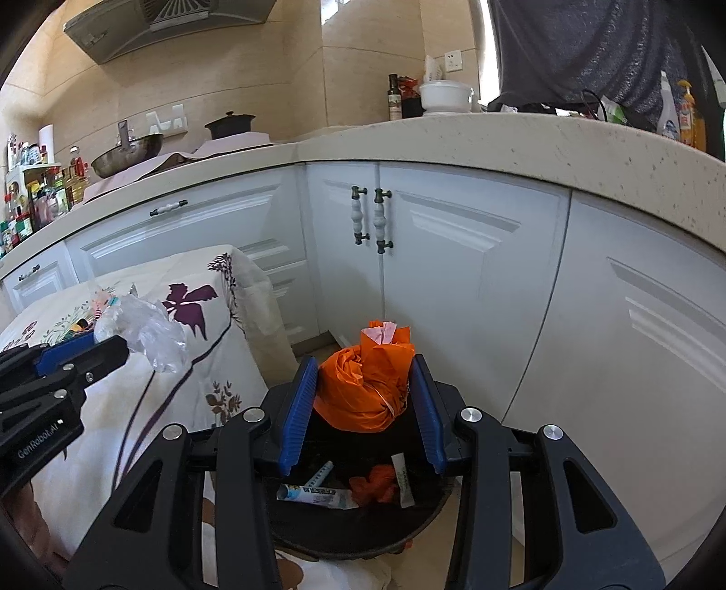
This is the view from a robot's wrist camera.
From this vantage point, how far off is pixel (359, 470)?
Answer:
15.4 in
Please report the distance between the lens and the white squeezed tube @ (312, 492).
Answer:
12.9 in
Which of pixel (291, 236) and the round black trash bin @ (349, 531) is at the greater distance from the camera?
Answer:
Pixel (291, 236)
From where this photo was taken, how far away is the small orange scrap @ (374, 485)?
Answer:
13.7 in
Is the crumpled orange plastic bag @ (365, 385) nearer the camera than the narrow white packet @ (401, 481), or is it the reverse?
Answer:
The crumpled orange plastic bag
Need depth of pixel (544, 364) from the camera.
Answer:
10.8 in
